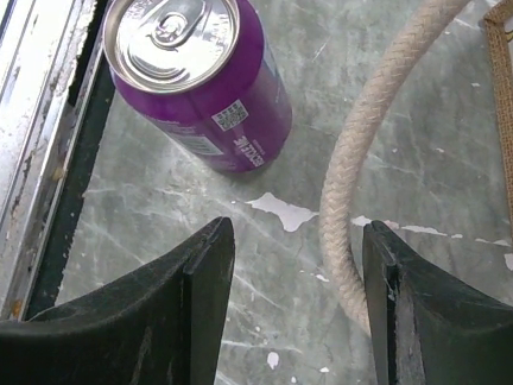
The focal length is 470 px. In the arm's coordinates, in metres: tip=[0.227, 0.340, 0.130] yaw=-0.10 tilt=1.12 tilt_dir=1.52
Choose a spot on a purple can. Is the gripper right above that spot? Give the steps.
Purple can: at (185, 50)
Going straight down, the gripper lands at: (327, 251)
Offset right in the picture ≈ -0.047 m
Offset up in the picture ≈ 0.066 m
Picture right, in the arm's axes = (cos(yaw), sin(yaw)) = (cos(-0.10), sin(-0.10)) = (0.995, -0.100)
Picture up, in the arm's axes = (-sin(yaw), cos(yaw)) = (0.100, 0.995)
Move = offset right · picture right + offset up · picture up = -0.047 · (0.995, -0.100) + 0.066 · (0.100, 0.995) = (-0.040, 0.070) m
New position = tip + move = (0.227, 0.340) + (-0.040, 0.070) = (0.187, 0.410) m
Distance to move = √((-0.040)² + 0.070²) = 0.081 m
Lined up (within 0.02 m)? 0.081 ≥ 0.02, so no
